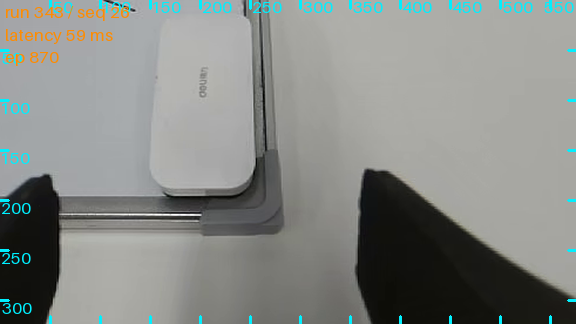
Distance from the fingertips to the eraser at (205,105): 22.9 centimeters.
